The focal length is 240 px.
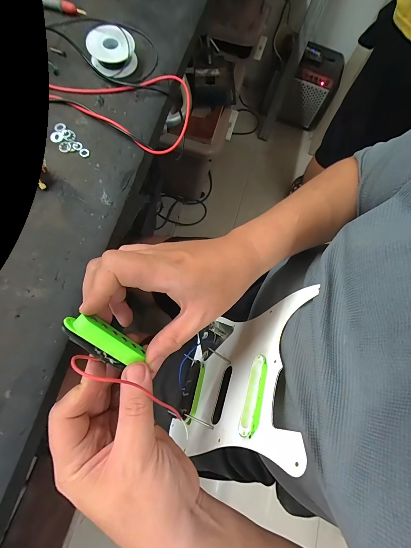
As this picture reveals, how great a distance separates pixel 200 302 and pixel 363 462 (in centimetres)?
17.8

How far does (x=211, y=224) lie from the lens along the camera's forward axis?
1.15 metres

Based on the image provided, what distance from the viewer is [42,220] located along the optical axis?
0.27 m

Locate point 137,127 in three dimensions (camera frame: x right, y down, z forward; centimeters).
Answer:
(-9.1, -19.6, 31.9)

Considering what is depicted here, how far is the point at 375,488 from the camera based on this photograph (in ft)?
0.56

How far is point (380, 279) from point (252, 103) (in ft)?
4.60

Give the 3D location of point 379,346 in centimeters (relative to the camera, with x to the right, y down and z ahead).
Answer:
(14.8, 6.2, 20.4)

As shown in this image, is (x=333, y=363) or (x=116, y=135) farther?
(x=116, y=135)

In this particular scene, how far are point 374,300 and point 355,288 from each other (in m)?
0.02

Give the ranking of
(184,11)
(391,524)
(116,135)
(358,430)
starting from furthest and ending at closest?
1. (184,11)
2. (116,135)
3. (358,430)
4. (391,524)

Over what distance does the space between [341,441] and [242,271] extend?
16.9cm

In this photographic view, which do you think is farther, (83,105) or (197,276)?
(83,105)

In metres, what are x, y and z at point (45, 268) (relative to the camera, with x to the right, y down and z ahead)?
(-0.177, -0.006, 0.263)

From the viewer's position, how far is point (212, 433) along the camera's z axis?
0.27 meters

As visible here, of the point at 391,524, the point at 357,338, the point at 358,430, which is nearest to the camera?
the point at 391,524

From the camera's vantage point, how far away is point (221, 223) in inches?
46.55

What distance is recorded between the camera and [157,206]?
1.07 metres

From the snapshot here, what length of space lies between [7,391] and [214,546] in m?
0.23

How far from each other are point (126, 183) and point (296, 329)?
27.2 cm

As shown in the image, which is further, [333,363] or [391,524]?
[333,363]

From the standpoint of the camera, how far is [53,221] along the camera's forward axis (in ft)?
0.90

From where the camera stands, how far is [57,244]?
0.887 ft

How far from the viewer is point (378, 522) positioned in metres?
0.16
